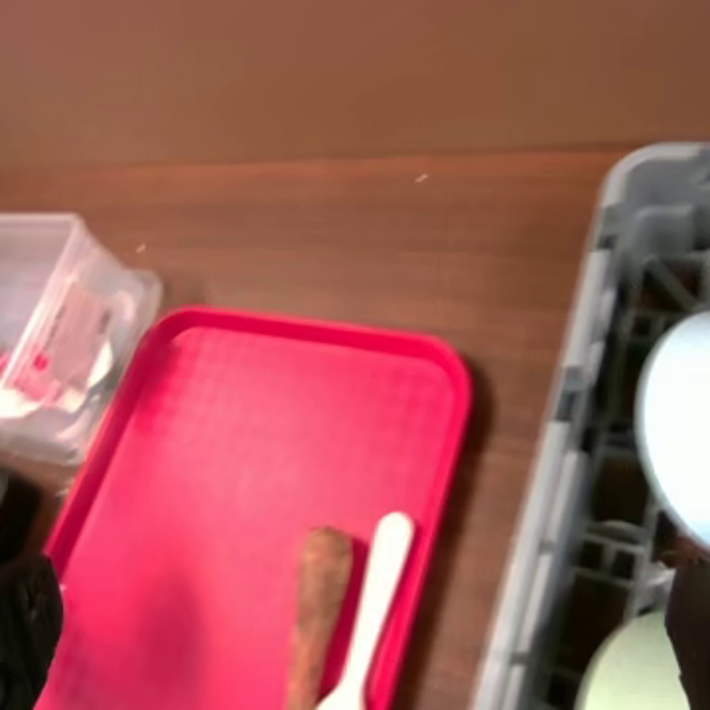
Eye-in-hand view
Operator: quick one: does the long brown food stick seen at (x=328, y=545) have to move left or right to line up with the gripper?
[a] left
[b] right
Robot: [b] right
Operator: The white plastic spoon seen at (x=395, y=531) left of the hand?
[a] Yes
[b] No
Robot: [b] No
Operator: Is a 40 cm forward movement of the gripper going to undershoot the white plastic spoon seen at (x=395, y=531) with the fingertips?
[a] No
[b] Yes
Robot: [a] No
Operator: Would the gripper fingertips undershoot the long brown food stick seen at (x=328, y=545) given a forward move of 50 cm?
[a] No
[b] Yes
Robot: [a] No
